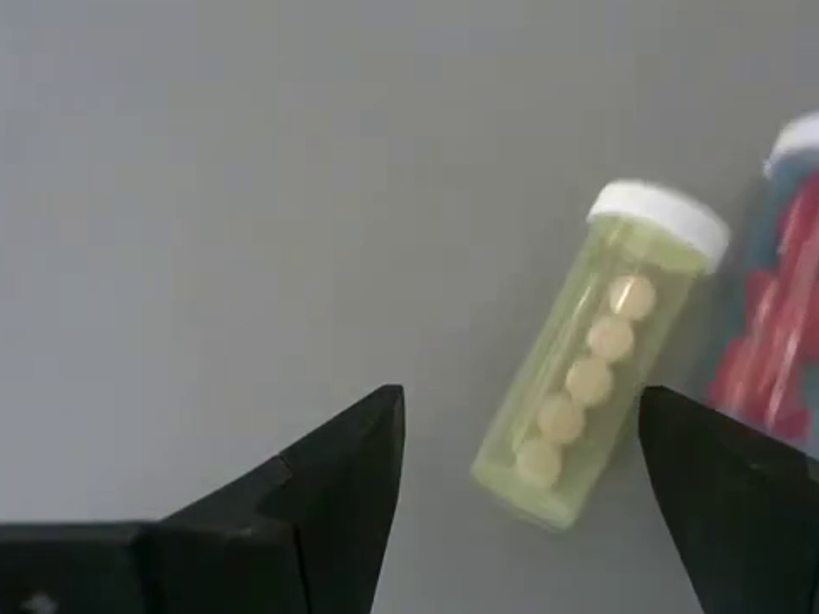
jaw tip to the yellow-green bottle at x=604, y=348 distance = 2.0 cm
